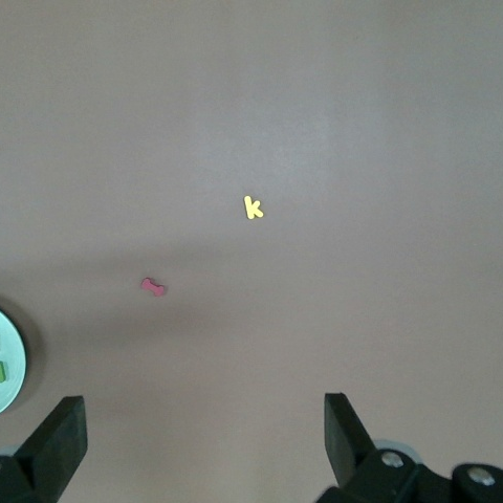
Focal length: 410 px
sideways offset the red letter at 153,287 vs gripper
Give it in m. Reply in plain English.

Laterally, the red letter at 153,287 lies away from the gripper tips by 0.10 m to the left.

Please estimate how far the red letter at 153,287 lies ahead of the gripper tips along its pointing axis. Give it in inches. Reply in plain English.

Along the tool axis, the red letter at 153,287 sits beyond the tool tip by 17 in.

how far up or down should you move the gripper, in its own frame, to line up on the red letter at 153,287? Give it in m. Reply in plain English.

In gripper coordinates, the vertical correction needed to align with the red letter at 153,287 is 0.04 m down.

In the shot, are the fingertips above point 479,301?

No.

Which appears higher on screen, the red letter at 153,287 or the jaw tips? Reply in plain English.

In the image, the red letter at 153,287 appears higher than the jaw tips.

